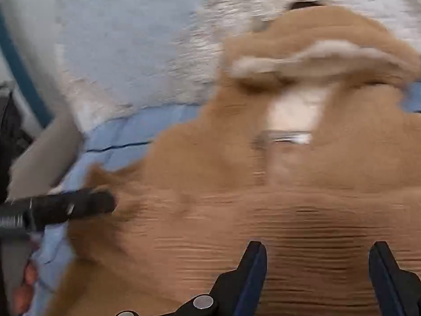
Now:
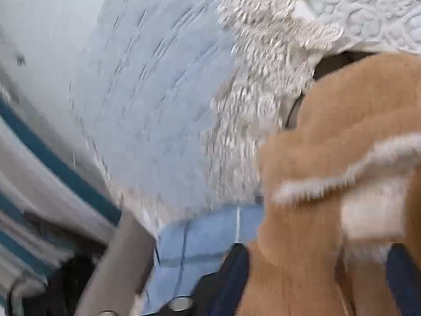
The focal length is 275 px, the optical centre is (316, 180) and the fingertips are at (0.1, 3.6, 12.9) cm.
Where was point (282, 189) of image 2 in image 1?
[239, 63]
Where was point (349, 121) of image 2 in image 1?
[302, 28]
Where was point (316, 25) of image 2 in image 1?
out of view
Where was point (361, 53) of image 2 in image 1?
[326, 4]
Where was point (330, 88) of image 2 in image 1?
[295, 14]
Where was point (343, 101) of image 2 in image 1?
[302, 19]
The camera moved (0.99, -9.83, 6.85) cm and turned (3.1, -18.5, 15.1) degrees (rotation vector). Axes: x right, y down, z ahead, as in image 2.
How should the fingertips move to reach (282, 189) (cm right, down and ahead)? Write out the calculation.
Same point in image 1: (239, 63)
Lens distortion: too large to triangulate
Depth ≈ 19.7 cm
Right of the camera = (x − centre x) × depth / focal length = (282 − 316) × 19.7 / 275 = -2.4 cm
Down from the camera = (y − centre y) × depth / focal length = (189 − 180) × 19.7 / 275 = 0.6 cm
From the fingertips = (right, down, depth) − fingertips = (-2.4, 0.6, 19.7) − (0.1, 3.6, 12.9) = (-2.5, -3.0, 6.8) cm
Would the fingertips close on that exact spot? no
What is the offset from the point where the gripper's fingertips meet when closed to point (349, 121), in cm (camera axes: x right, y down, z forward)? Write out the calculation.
Same point in image 1: (302, 28)
Lens distortion: too large to triangulate
Depth ≈ 16.1 cm
Right of the camera = (x − centre x) × depth / focal length = (349 − 316) × 16.1 / 275 = 1.9 cm
Down from the camera = (y − centre y) × depth / focal length = (121 − 180) × 16.1 / 275 = -3.5 cm
From the fingertips = (right, down, depth) − fingertips = (1.9, -3.5, 16.1) − (0.1, 3.6, 12.9) = (1.8, -7.1, 3.2) cm
Would the fingertips close on that exact spot? no
